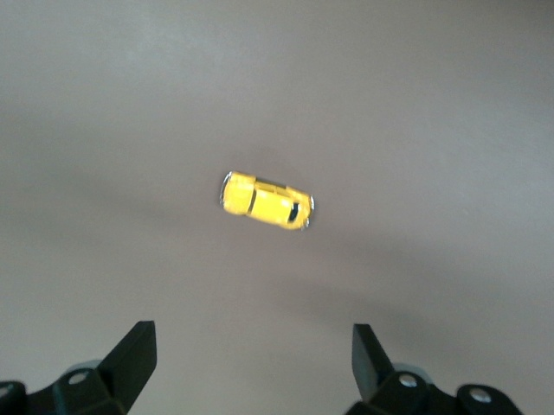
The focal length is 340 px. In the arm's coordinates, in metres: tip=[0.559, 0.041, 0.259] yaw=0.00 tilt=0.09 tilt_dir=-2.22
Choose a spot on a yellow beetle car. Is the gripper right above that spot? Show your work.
Yellow beetle car: at (270, 202)
Spot straight below the gripper: (278, 222)
Error right in the picture ≈ -0.008 m
Error up in the picture ≈ 0.025 m
Picture right, in the arm's axes = (cos(yaw), sin(yaw)) = (cos(0.00), sin(0.00)) = (1.000, 0.000)
Picture up, in the arm's axes = (-sin(yaw), cos(yaw)) = (0.000, 1.000)
Move = error right * picture right + error up * picture up = -0.008 * (1.000, 0.000) + 0.025 * (0.000, 1.000) = (-0.008, 0.025) m
New position = tip + move = (0.559, 0.041) + (-0.008, 0.025) = (0.551, 0.066) m
Length of the move = sqrt((-0.008)^2 + 0.025^2) = 0.026 m
Lined up (within 0.02 m)? 0.026 >= 0.02, so no
